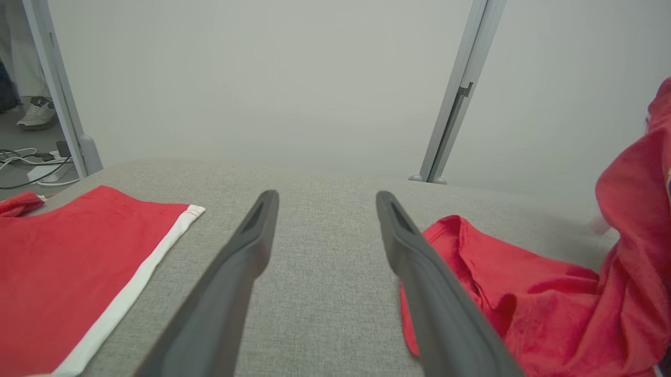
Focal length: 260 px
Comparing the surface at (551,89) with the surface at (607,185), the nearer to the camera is the surface at (607,185).
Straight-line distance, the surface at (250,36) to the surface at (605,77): 83 cm.
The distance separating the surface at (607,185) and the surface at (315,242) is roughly 29 cm.
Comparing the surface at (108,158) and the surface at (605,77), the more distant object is the surface at (108,158).
